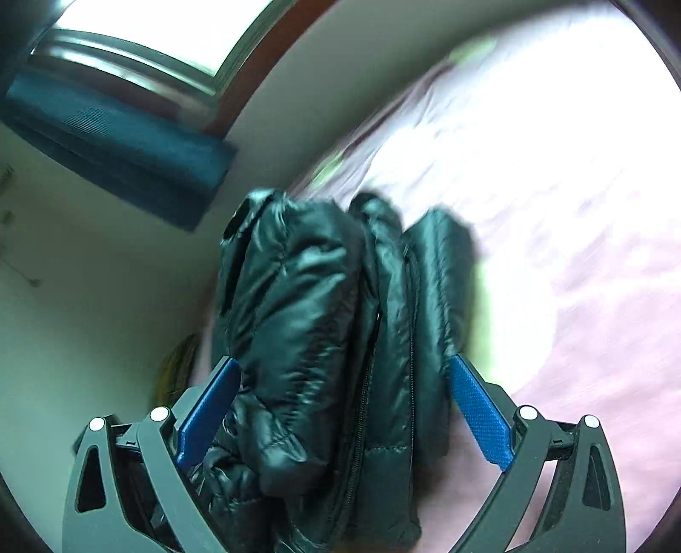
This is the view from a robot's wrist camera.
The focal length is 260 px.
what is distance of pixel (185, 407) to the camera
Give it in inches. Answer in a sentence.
Measured from the camera, pixel (185, 407) is 2.7in away.
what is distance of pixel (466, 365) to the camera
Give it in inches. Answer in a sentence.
Measured from the camera, pixel (466, 365) is 3.7in away.
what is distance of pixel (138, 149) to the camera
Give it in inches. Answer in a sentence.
Measured from the camera, pixel (138, 149) is 18.9in away.
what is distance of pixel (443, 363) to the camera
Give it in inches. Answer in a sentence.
Measured from the camera, pixel (443, 363) is 4.2in away.
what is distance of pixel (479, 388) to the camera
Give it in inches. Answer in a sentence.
Measured from the camera, pixel (479, 388) is 3.2in away.
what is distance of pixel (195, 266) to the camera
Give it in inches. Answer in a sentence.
Measured from the camera, pixel (195, 266) is 41.4in away.
